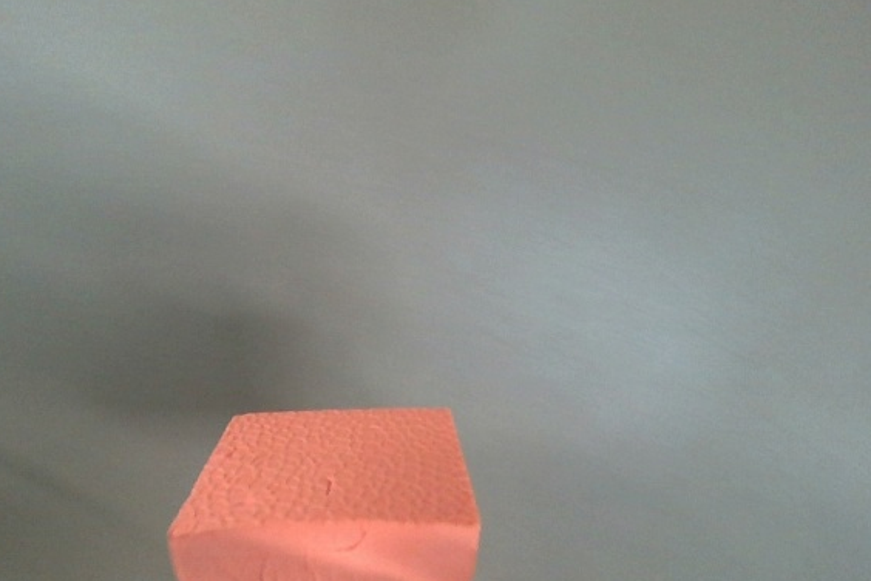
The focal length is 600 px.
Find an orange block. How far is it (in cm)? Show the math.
Location: (323, 536)
Endpoints: (176, 572), (473, 572)
Apparent size = 473 − 176 = 297 px
Real size ≈ 5.8 cm
Depth = focal length × real size ÷ apparent size = 600 × 5.8 ÷ 297 = 11.7 cm
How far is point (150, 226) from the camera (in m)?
0.289
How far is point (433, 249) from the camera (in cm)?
29.0
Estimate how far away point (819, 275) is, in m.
0.291
